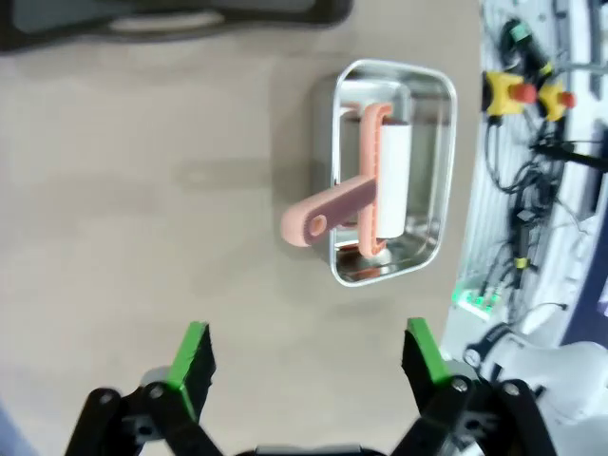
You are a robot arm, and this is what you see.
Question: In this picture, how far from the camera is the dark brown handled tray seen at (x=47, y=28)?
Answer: 16.5cm

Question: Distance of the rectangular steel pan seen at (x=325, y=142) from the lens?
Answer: 25.4cm

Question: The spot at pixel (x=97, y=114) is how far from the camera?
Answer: 20.8cm

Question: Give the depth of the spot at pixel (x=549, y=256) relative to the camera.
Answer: 80.3cm

